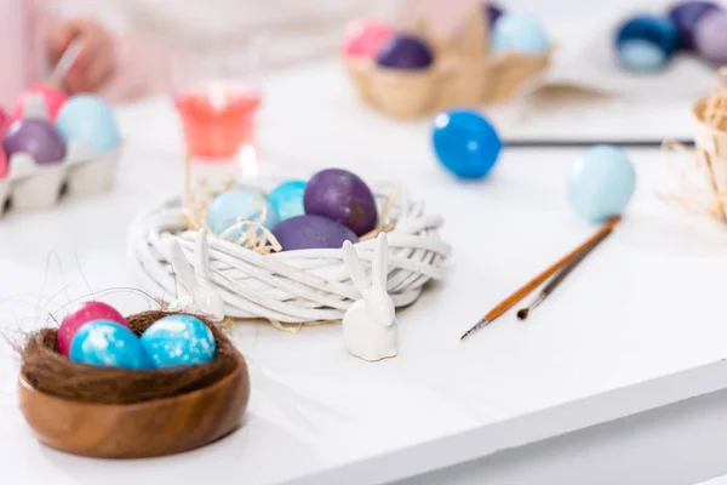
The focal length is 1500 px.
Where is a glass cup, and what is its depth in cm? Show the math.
Location: (217, 96)
Opposite edges: (212, 41), (222, 159)
Apparent span = sqrt((222 - 212)**2 + (159 - 41)**2) = 118 px
True span ~ 11.6 cm
Depth = focal length * true span / apparent span = 1500 * 11.6 / 118 = 147.5 cm
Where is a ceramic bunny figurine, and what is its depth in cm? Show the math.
Location: (371, 307)
Opposite edges: (372, 360), (378, 235)
Apparent span = sqrt((378 - 372)**2 + (360 - 235)**2) = 125 px
True span ~ 8.2 cm
Depth = focal length * true span / apparent span = 1500 * 8.2 / 125 = 98.4 cm
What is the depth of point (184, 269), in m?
1.00
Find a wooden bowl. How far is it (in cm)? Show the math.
Location: (137, 418)
Opposite edges: (30, 426), (244, 411)
Apparent span = sqrt((244 - 30)**2 + (426 - 411)**2) = 215 px
True span ~ 12.4 cm
Depth = focal length * true span / apparent span = 1500 * 12.4 / 215 = 86.5 cm
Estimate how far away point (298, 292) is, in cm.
101.6
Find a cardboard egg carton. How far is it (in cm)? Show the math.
Location: (446, 74)
Opposite edges: (356, 89), (548, 57)
Apparent span = sqrt((548 - 356)**2 + (89 - 57)**2) = 195 px
True span ~ 21.0 cm
Depth = focal length * true span / apparent span = 1500 * 21.0 / 195 = 161.5 cm
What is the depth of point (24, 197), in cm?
126.3
